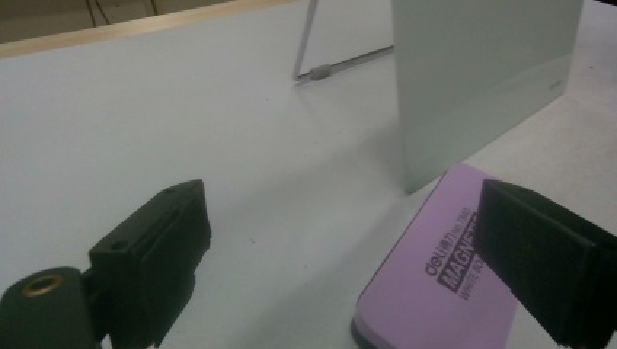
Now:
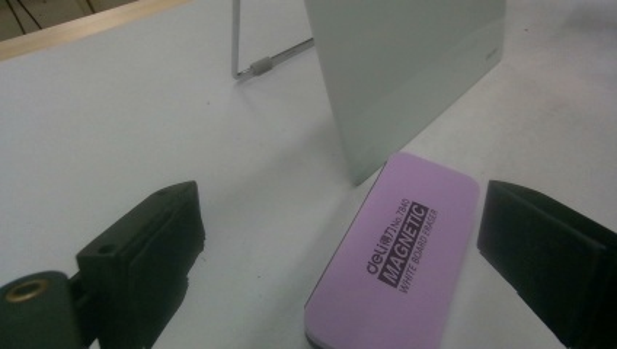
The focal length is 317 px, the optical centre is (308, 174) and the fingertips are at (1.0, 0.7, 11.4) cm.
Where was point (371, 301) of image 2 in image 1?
[429, 303]
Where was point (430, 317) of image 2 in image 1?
[491, 328]
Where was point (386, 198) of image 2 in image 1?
[445, 205]
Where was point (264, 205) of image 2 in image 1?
[313, 202]
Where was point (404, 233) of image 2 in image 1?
[464, 241]
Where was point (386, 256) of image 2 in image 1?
[446, 260]
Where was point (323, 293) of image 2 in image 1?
[379, 287]
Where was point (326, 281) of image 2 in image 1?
[383, 276]
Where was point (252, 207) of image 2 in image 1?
[301, 202]
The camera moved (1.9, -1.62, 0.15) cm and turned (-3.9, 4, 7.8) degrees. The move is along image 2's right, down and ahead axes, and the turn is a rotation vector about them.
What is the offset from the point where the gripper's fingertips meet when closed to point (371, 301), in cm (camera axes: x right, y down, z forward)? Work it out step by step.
In image 1: (429, 303)
Lens distortion: small
Corrected for the turn = (429, 303) rotated by (3.9, -4, -7.8) degrees = (416, 261)
Parallax in x = 416 - 371 = 45 px
Pixels from centre = 416 - 308 = 108 px
Depth = (focal length × move right - pixels from centre × move ahead) / parallax = (317 × 1.9 - 108 × 0.15) / 45 = (602.3 - 16.2) / 45 = 586.1 / 45 = 13.0 cm
Right of the camera = (x - centre x) × depth / focal length = (371 - 308) × 13.0 / 317 = 2.6 cm
Down from the camera = (y - centre y) × depth / focal length = (301 - 174) × 13.0 / 317 = 5.2 cm
Offset = (right, down, depth) - fingertips = (2.6, 5.2, 13.0) - (1.0, 0.7, 11.4) = (1.6, 4.5, 1.6) cm
Between the fingers? no
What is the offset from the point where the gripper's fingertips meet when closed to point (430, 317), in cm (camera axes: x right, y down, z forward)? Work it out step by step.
In image 1: (491, 328)
Lens distortion: small
Corrected for the turn = (491, 328) rotated by (3.9, -4, -7.8) degrees = (475, 274)
Parallax in x = 475 - 430 = 45 px
Pixels from centre = 475 - 308 = 167 px
Depth = (focal length × move right - pixels from centre × move ahead) / parallax = (317 × 1.9 - 167 × 0.15) / 45 = (602.3 - 25.05) / 45 = 577.25 / 45 = 12.8 cm
Right of the camera = (x - centre x) × depth / focal length = (430 - 308) × 12.8 / 317 = 4.9 cm
Down from the camera = (y - centre y) × depth / focal length = (317 - 174) × 12.8 / 317 = 5.8 cm
Offset = (right, down, depth) - fingertips = (4.9, 5.8, 12.8) - (1.0, 0.7, 11.4) = (3.9, 5.1, 1.4) cm
Between the fingers? no
